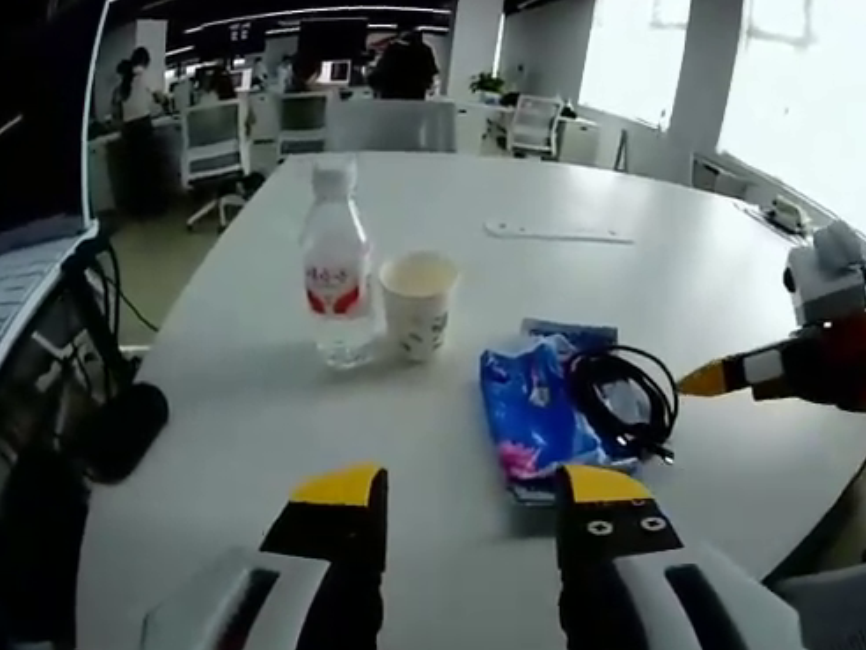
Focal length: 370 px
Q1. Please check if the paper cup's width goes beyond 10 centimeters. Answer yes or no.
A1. No

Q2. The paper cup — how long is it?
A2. 9.1 centimeters

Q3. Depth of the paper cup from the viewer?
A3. 32.3 centimeters

